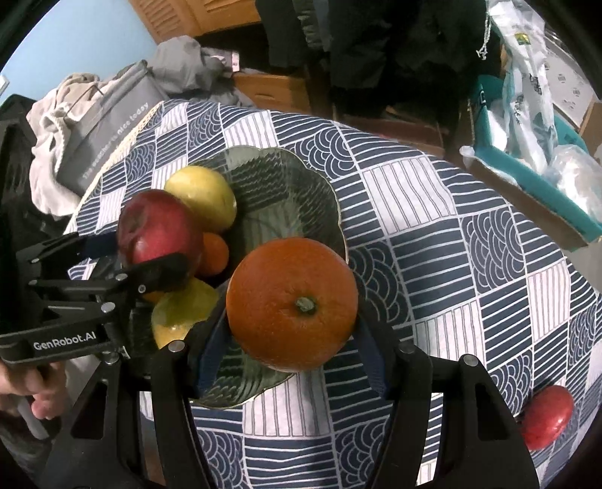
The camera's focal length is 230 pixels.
Seen from the camera, the surface at (146, 285) lies at a depth of 107 millimetres.
The camera sees the surface at (353, 132) at a depth of 232 millimetres.
Along the camera's viewing axis, the surface at (223, 266) is 216 millimetres out.
In the comparison between the surface at (120, 143) and the surface at (411, 62), the closer to the camera is the surface at (411, 62).
The surface at (258, 213) sits 246 millimetres from the camera.
The surface at (286, 284) is at a depth of 92 millimetres.
